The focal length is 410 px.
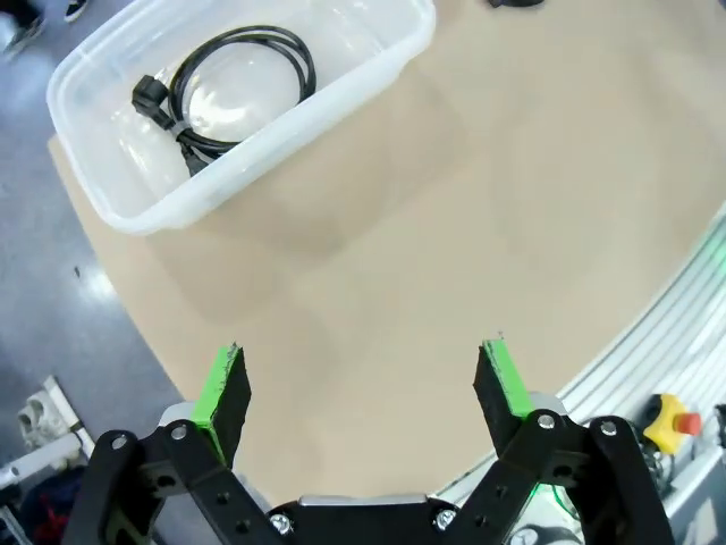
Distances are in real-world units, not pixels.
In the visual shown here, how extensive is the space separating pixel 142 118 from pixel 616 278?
0.563m

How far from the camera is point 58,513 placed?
100.1 cm

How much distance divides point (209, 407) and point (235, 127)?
13.65 inches

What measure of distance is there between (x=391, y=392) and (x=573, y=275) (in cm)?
23.6

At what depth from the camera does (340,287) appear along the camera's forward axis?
0.400m

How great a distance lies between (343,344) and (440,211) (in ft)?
0.542

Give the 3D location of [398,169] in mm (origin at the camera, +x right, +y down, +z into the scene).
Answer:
(37, -111, 409)

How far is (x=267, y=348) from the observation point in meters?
0.394

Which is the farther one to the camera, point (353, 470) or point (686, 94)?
point (686, 94)

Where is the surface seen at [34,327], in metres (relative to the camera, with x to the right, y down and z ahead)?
(-1.274, 0.189, 1.230)

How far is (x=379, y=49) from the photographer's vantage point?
40.0 centimetres

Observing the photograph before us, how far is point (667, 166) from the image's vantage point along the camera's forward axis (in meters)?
0.431

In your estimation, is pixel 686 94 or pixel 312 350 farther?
pixel 686 94

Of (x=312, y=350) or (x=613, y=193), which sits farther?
(x=613, y=193)

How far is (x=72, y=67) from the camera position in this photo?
0.285 metres

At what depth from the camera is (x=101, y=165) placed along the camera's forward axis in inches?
12.39

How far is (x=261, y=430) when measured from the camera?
0.389 m

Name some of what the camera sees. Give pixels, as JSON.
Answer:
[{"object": "clear plastic tub", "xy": [294, 142]}]
